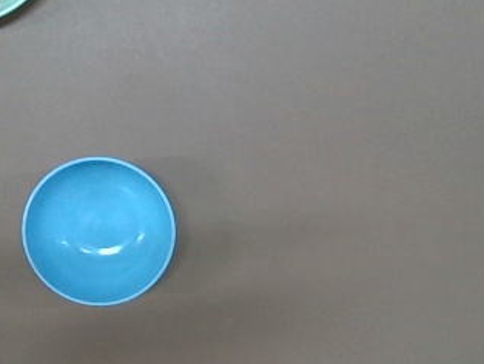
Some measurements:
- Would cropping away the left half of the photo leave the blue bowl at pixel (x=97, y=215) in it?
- no
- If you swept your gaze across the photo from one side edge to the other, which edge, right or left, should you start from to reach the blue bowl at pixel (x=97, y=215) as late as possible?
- right
